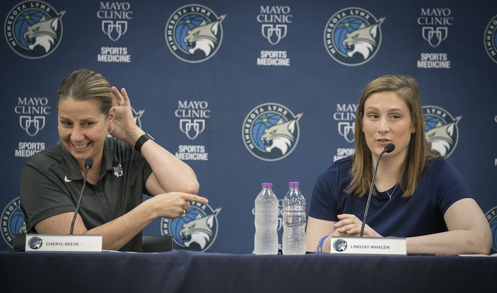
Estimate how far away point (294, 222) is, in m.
7.081
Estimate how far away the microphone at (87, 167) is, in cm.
704.6
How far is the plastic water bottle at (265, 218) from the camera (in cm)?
708.5
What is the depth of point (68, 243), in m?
6.698
